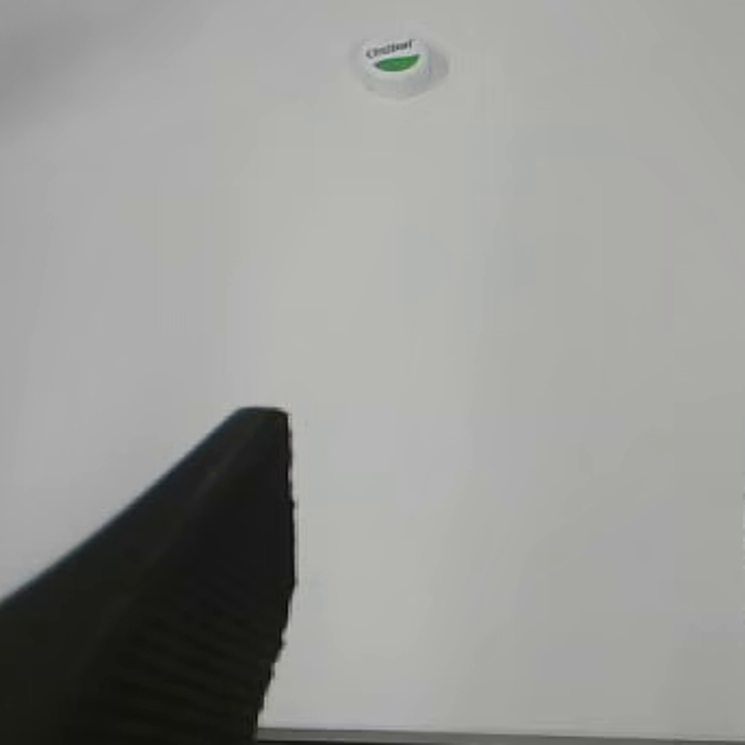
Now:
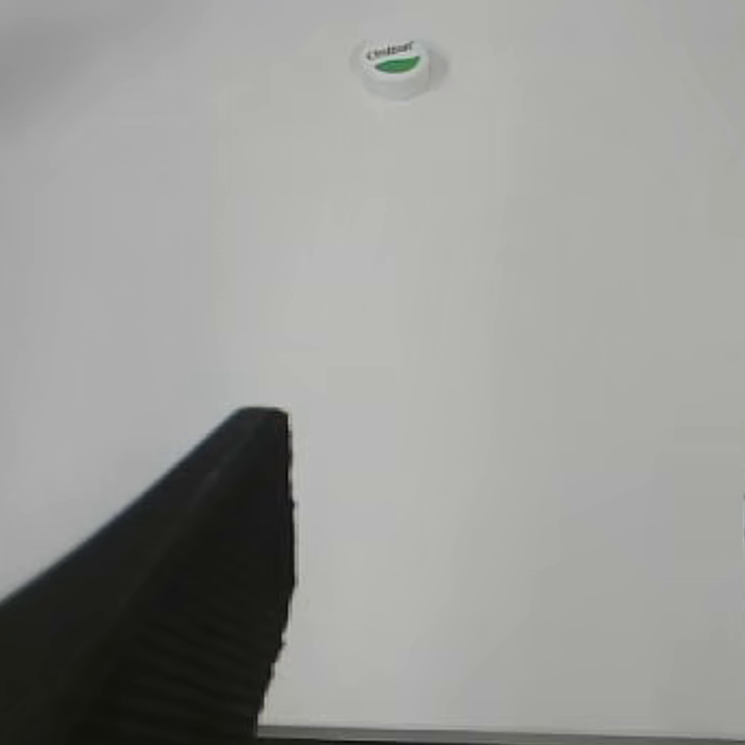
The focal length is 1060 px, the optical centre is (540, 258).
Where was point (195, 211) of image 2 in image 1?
[194, 210]
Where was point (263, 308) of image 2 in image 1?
[262, 308]
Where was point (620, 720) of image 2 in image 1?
[620, 721]
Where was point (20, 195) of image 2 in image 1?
[18, 195]
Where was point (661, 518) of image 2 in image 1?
[661, 519]
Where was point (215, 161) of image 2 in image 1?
[213, 160]
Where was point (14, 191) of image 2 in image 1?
[12, 191]
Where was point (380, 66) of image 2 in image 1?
[379, 64]
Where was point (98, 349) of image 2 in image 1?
[97, 350]
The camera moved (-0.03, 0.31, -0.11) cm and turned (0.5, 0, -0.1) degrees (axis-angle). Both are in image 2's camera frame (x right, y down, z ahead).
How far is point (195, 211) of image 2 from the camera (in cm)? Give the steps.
In image 1: (194, 210)
Lens distortion: small
With the camera's turn undone = (194, 210) rotated by (-0.5, 0, 0.1) degrees = (194, 219)
Shift in y = 219 - 211 = 8 px, too small to triangulate
Depth ≈ 43.5 cm
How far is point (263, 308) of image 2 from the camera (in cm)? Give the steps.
In image 1: (262, 308)
Lens distortion: small
With the camera's turn undone = (262, 308) rotated by (-0.5, 0, 0.1) degrees = (262, 317)
Shift in y = 317 - 308 = 9 px, too small to triangulate
Depth ≈ 41.0 cm
